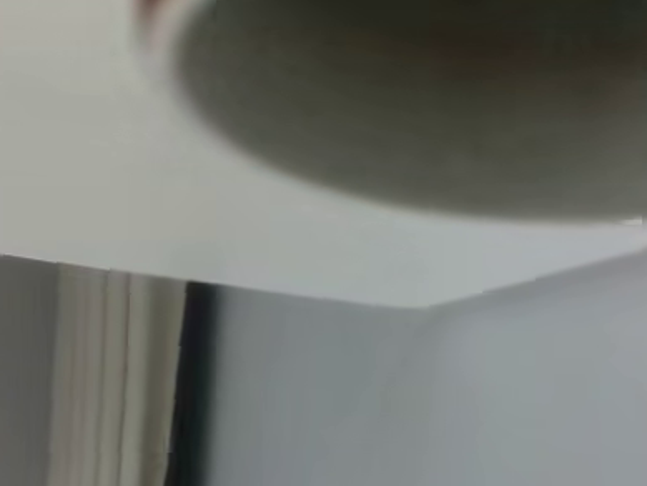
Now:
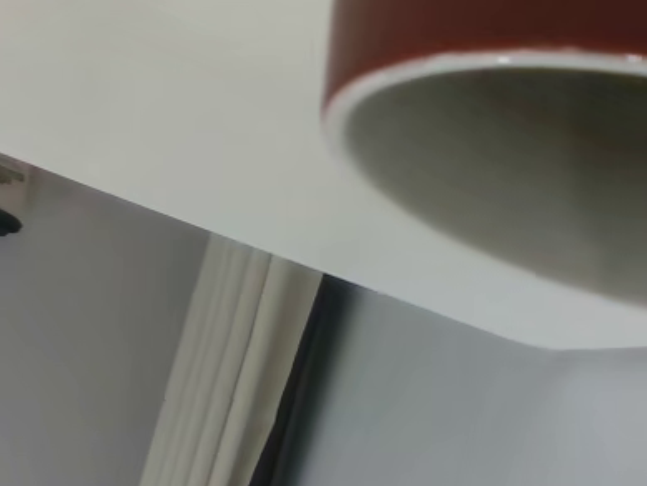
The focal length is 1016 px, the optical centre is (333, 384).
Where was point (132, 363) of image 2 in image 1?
[7, 419]
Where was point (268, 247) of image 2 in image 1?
[120, 266]
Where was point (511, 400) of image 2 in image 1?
[403, 366]
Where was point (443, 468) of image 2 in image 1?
[351, 449]
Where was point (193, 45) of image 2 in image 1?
out of view
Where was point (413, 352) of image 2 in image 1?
[294, 341]
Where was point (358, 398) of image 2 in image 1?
[249, 400]
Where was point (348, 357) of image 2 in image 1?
[229, 361]
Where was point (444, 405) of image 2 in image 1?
[338, 386]
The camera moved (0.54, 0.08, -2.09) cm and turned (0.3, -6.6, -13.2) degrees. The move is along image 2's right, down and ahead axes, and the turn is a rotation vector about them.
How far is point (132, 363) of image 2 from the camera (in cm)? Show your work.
Match in image 1: (7, 419)
Lens distortion: small
With the camera's turn undone = (7, 419) rotated by (-0.3, 6.6, 13.2) degrees = (131, 363)
Parallax in x = 131 - 132 = -1 px, too small to triangulate
Estimated depth: about 145.8 cm
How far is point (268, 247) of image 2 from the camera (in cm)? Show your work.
Match in image 1: (120, 266)
Lens distortion: small
With the camera's turn undone = (120, 266) rotated by (-0.3, 6.6, 13.2) degrees = (270, 242)
Parallax in y = 242 - 247 = -5 px, too small to triangulate
Estimated depth: about 61.5 cm
